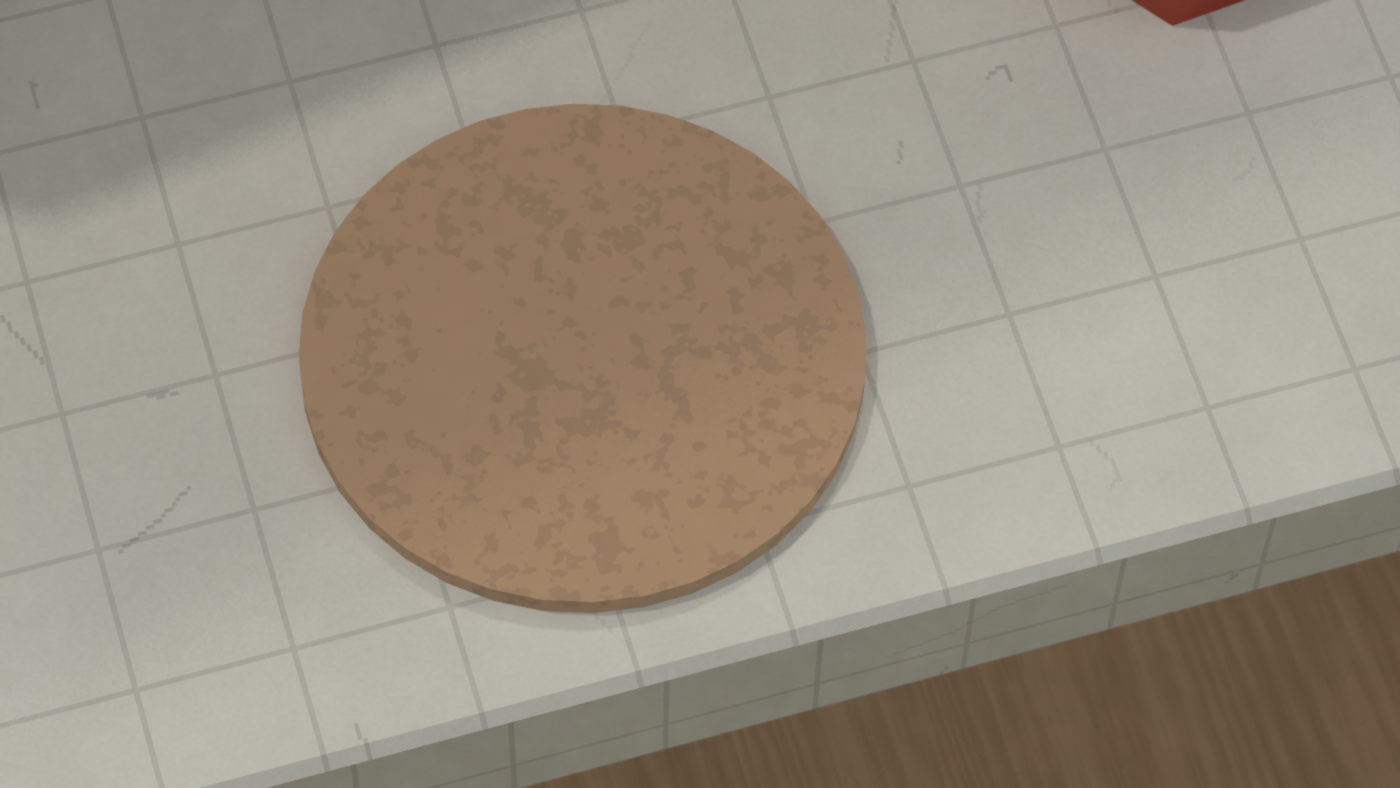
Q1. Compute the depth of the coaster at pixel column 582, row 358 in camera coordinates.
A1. 29.0 inches

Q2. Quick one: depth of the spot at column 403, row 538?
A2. 28.4 inches

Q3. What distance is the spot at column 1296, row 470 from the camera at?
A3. 28.9 inches

